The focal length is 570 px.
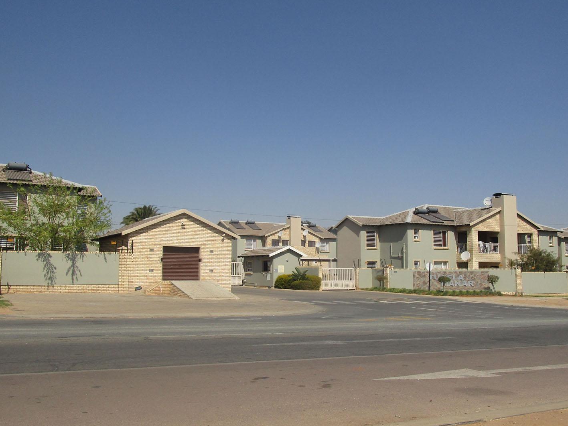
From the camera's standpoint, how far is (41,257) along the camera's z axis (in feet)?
94.0

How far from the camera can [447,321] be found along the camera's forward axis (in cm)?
2096

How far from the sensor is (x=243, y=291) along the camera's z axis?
133 feet

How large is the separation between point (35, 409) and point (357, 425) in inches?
150

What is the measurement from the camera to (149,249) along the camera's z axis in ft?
105

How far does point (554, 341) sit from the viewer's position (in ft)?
50.6

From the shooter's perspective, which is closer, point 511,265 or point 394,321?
point 394,321

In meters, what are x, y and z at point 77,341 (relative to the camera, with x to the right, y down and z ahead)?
(-4.56, 2.83, 12.51)

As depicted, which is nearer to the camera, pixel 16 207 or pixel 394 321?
pixel 394 321

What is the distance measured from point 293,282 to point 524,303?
17655mm

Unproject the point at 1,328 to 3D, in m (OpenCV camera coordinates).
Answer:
(-7.21, 2.95, 14.38)

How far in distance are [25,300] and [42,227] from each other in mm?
7469

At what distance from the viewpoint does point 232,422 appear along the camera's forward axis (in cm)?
654

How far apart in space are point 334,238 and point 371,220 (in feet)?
55.5

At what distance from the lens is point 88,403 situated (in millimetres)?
7089

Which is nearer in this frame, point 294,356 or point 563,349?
point 294,356

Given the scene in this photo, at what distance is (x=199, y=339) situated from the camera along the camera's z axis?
44.3 ft

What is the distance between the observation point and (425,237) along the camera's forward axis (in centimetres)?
5154

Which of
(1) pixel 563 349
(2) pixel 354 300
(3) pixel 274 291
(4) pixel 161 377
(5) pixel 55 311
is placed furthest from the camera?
(3) pixel 274 291

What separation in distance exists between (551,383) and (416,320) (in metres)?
12.1

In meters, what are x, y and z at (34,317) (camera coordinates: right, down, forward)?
(-7.97, 3.35, 18.03)

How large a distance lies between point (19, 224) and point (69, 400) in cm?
2562

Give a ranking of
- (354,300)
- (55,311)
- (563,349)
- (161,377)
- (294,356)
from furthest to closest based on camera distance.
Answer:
(354,300)
(55,311)
(563,349)
(294,356)
(161,377)
